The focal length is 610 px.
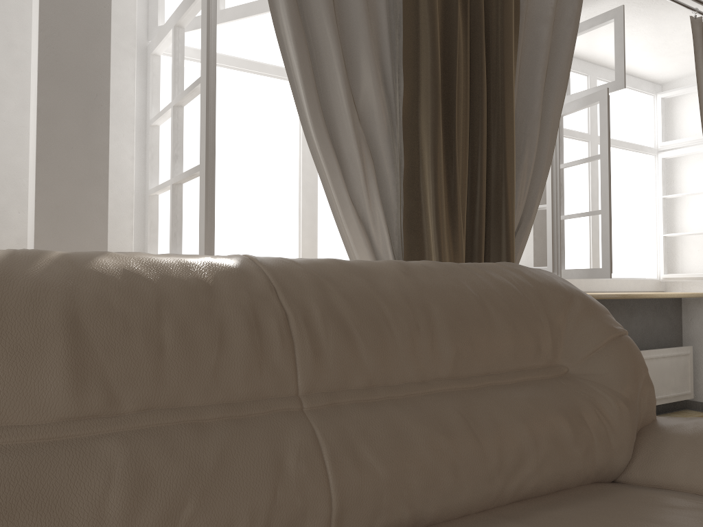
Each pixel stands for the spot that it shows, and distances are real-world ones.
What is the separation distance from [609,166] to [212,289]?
2.48 metres

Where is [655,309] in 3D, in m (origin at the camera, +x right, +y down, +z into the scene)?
(2.03, 0.31, 4.07)

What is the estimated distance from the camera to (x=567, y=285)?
1.43 m

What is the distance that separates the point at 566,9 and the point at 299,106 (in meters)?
1.39

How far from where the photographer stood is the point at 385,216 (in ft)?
6.73

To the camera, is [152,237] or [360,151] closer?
[360,151]

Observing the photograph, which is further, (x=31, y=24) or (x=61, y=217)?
(x=31, y=24)

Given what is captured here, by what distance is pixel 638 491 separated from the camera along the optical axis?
110 cm

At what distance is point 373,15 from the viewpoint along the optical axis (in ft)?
6.51

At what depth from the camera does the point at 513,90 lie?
7.18ft

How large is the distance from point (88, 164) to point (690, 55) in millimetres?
3698

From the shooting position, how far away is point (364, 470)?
881 mm

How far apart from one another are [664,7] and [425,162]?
211cm

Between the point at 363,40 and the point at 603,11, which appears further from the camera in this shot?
the point at 603,11

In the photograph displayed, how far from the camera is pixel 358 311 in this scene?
3.43 ft

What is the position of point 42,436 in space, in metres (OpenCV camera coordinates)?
(-0.37, 0.21, 0.73)

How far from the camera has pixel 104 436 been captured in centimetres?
76

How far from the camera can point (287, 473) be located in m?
0.82

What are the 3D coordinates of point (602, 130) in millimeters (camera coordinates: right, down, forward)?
(1210, -641, 2936)

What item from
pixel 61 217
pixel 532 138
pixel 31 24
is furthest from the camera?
pixel 532 138

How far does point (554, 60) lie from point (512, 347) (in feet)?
5.63

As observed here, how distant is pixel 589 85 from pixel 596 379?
3.19 metres

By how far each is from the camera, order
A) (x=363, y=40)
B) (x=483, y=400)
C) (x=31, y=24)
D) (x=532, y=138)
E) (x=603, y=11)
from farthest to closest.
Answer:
1. (x=603, y=11)
2. (x=532, y=138)
3. (x=31, y=24)
4. (x=363, y=40)
5. (x=483, y=400)
